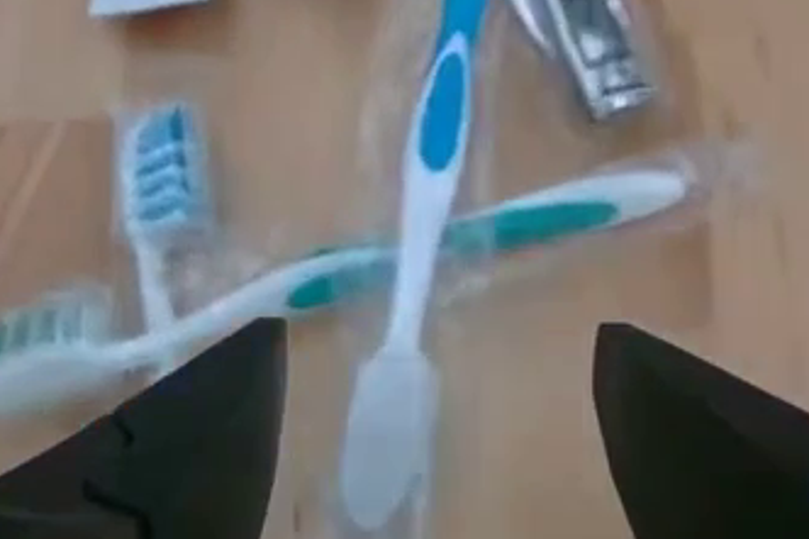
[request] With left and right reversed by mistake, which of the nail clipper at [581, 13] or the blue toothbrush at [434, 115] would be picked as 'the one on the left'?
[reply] the nail clipper
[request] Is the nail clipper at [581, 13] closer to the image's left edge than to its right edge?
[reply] no
